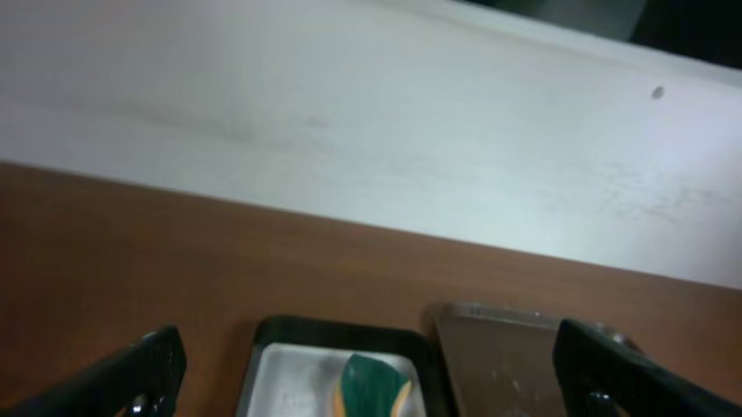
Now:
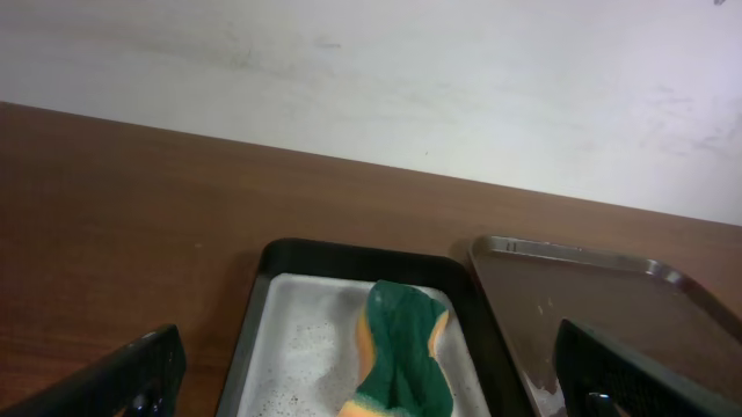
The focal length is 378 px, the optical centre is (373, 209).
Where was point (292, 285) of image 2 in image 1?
[281, 354]
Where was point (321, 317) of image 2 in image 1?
[304, 386]
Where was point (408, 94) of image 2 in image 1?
[390, 164]
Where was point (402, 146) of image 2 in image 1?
[385, 207]
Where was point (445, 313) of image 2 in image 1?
[408, 383]
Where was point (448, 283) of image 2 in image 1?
[414, 352]
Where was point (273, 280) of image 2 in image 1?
[264, 350]
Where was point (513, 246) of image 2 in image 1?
[476, 310]
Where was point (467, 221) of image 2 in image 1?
[439, 283]
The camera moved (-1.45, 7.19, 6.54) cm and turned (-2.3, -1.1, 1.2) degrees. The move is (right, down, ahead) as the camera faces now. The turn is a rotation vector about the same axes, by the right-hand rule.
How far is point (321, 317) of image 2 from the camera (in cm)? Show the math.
Match in image 1: (304, 386)
Lens distortion: small
Corrected for the turn = (304, 386) rotated by (2.3, 1.1, -1.2) degrees = (316, 369)
Disparity in y = 369 - 317 = 52 px
Pixels from centre = 369 - 209 = 160 px
Depth = (focal length · move down - pixels from centre · move ahead) / disparity = (378 · 7.19 - 160 · 6.54) / 52 = (2717.82 - 1046.4) / 52 = 1671.42 / 52 = 32.1 cm
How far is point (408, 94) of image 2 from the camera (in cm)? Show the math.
Match in image 1: (390, 164)
Lens distortion: small
Corrected for the turn = (390, 164) rotated by (2.3, 1.1, -1.2) degrees = (396, 148)
Disparity in y = 148 - 94 = 54 px
Pixels from centre = 148 - 209 = -61 px
Depth = (focal length · move down - pixels from centre · move ahead) / disparity = (378 · 7.19 - (-61) · 6.54) / 54 = (2717.82 - (-398.94)) / 54 = 3116.76 / 54 = 57.7 cm
